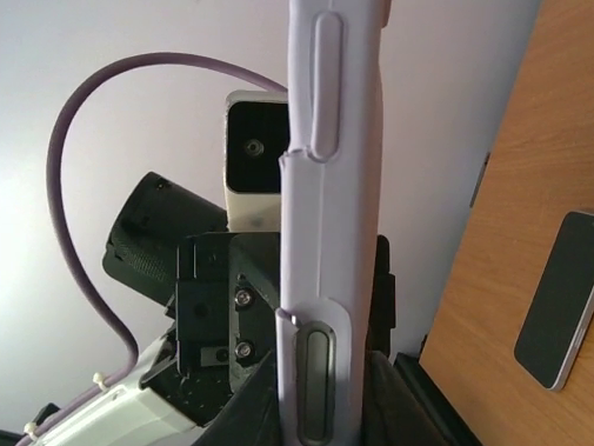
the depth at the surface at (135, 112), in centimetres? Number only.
65.6
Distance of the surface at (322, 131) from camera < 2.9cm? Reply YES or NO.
NO
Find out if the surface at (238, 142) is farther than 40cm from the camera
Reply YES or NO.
NO
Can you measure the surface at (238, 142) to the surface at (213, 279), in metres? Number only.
0.062
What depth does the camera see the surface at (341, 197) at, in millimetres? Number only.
63
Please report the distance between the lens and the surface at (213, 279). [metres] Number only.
0.212
